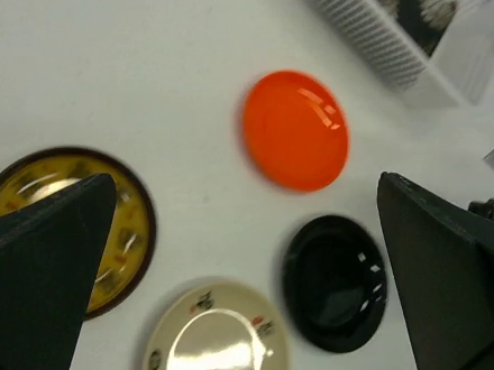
| lateral gap from the gripper to the yellow plate near [46, 172] | 18.1 cm left |
| end effector approach offset of the cream plate near [218, 345] | 2.5 cm |
| the cream plate near [218, 345] L-R distance from jaws | 3.6 cm left |
| the orange plate near [295, 127] horizontal side vs hand | Right |
